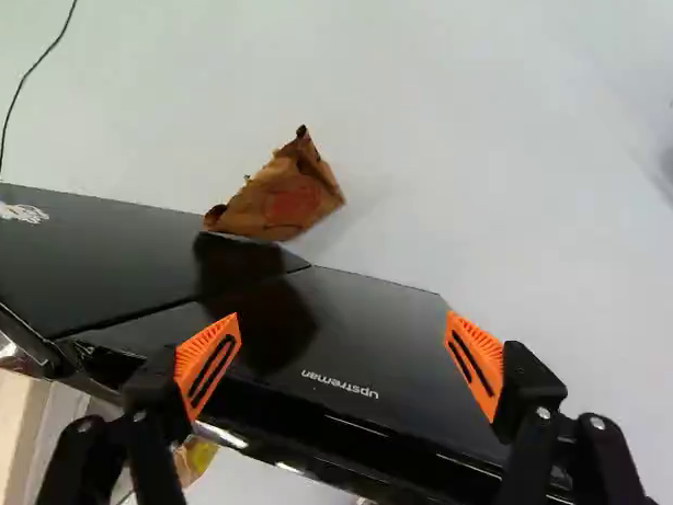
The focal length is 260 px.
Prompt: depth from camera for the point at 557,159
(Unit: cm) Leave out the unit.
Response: 86.5

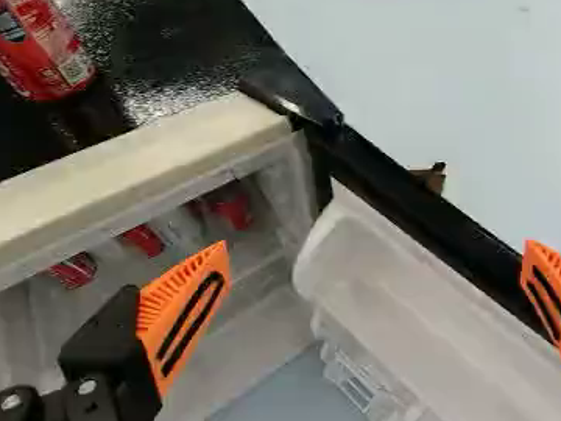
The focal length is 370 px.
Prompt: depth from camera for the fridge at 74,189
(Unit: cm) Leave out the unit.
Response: 28.9

